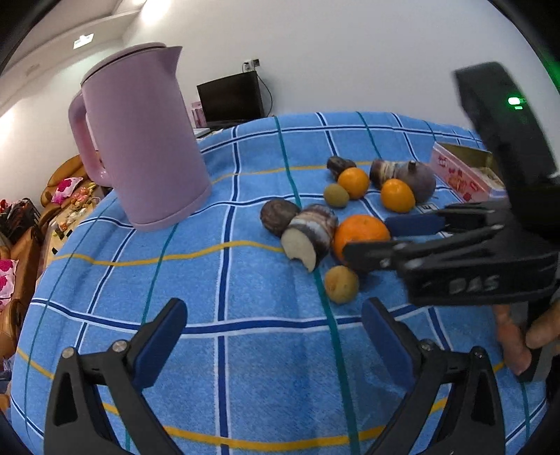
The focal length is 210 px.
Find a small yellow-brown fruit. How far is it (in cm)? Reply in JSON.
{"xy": [341, 284], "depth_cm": 14.0}
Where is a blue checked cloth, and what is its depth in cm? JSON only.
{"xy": [244, 350], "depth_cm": 12.5}
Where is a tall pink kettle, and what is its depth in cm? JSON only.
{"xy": [143, 139], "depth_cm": 18.5}
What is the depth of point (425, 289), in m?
0.073
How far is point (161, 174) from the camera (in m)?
0.218
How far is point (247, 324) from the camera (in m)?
0.138
